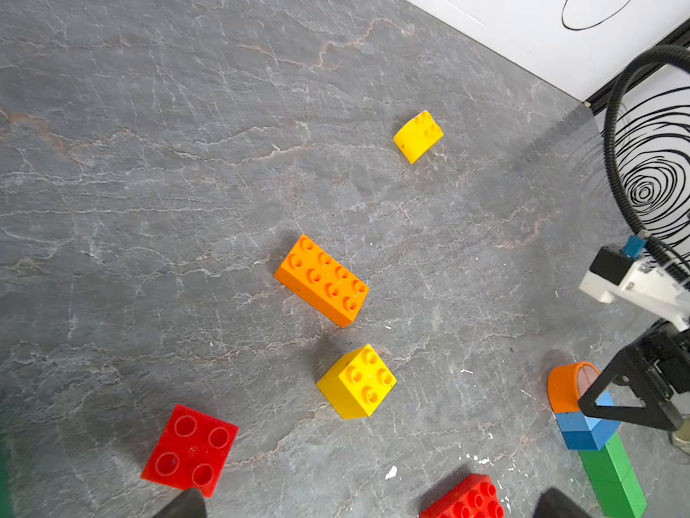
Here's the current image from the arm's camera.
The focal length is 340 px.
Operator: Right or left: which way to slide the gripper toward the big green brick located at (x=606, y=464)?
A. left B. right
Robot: B
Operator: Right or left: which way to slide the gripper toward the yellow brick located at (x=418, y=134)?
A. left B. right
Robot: B
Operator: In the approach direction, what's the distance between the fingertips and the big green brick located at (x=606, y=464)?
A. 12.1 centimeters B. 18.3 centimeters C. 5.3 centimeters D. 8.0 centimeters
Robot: B
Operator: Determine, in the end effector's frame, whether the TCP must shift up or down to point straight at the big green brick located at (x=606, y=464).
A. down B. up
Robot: A
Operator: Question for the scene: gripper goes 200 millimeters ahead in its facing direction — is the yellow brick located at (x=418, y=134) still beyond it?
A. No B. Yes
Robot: B
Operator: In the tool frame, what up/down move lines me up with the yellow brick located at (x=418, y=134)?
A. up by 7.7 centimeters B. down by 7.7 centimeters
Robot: A
